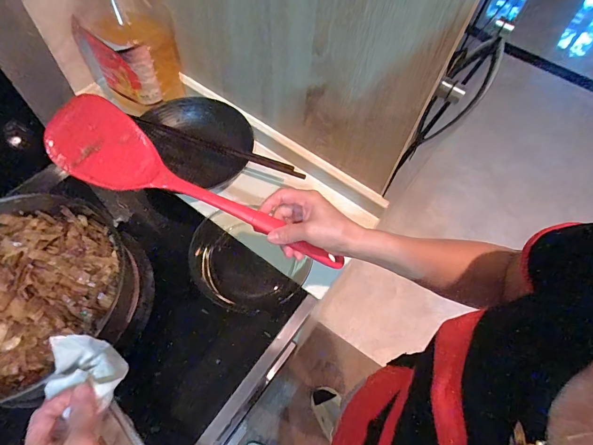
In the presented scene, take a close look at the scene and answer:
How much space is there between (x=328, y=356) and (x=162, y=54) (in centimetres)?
104.7

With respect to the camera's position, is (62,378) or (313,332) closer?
(62,378)

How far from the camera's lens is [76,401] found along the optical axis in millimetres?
329

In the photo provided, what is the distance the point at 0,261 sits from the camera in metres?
0.446

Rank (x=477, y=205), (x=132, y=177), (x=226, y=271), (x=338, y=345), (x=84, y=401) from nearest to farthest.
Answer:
1. (x=84, y=401)
2. (x=132, y=177)
3. (x=226, y=271)
4. (x=338, y=345)
5. (x=477, y=205)

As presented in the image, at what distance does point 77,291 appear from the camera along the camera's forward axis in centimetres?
45.2

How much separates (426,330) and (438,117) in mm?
795

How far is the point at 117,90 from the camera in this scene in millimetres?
678

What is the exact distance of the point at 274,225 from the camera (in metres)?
0.435

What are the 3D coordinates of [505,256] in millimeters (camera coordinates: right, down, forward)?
(236, 38, 401)

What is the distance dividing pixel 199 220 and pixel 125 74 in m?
0.305

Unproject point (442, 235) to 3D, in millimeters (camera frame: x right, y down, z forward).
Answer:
(682, 60, 1659)

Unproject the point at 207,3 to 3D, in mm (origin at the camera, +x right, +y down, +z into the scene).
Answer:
(-141, -348, 562)

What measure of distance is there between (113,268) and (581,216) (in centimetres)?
187.2

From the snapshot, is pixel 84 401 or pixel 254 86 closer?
pixel 84 401

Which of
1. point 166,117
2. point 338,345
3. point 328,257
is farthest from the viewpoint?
point 338,345

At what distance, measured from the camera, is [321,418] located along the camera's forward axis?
113.6 centimetres

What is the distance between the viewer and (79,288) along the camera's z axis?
454 millimetres

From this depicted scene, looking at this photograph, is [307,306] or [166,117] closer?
[307,306]

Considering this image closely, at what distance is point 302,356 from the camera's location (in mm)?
1235

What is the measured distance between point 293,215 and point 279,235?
3.7 centimetres

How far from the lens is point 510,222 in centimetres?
160.1

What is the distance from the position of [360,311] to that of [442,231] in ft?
2.187
